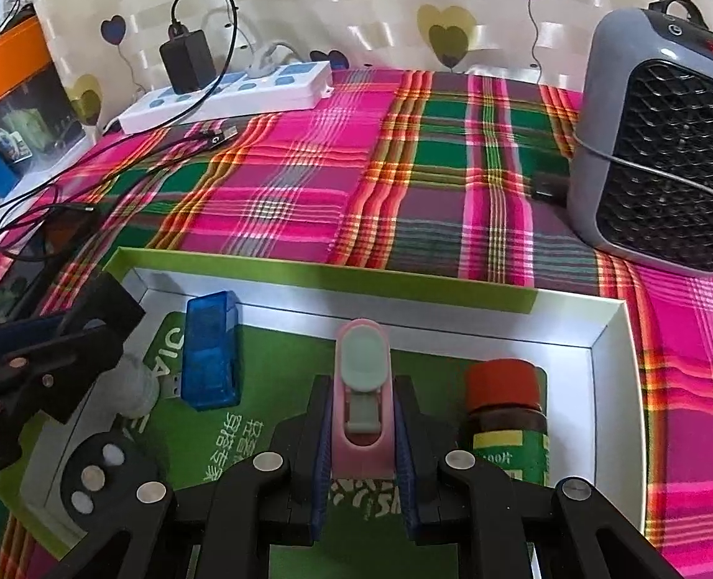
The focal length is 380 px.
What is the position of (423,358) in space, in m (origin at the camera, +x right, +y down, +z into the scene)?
(0.027, 0.028, 0.154)

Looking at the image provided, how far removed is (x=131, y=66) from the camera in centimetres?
41.0

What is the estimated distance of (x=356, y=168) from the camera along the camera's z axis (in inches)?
9.88

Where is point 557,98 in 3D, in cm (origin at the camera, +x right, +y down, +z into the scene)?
(20.1, -19.1, 30.9)

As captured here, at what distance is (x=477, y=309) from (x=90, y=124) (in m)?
0.524

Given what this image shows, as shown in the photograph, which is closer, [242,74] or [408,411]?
[408,411]

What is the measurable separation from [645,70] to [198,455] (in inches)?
9.46

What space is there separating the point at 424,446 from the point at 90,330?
12.9 centimetres

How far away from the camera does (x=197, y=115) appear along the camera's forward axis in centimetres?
34.5

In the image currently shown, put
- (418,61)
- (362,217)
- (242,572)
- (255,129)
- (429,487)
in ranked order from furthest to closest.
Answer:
(418,61)
(255,129)
(362,217)
(429,487)
(242,572)

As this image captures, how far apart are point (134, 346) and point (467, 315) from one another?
6.47 inches

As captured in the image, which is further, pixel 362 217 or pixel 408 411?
pixel 362 217

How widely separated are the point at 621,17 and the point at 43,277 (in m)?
0.380

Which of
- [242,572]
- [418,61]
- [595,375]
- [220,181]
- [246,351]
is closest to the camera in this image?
[242,572]

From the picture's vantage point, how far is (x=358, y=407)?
10.8 cm

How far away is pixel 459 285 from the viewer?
13.7 centimetres

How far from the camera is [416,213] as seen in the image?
8.28 inches

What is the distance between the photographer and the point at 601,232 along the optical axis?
0.161 meters

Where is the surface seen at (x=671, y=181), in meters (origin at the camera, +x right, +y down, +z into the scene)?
(0.141, -0.049, 0.123)

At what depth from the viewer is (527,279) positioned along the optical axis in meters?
0.176

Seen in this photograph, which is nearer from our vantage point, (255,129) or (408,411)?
(408,411)

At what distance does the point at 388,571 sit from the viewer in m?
0.104

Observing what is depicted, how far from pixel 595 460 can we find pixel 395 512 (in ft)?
0.260
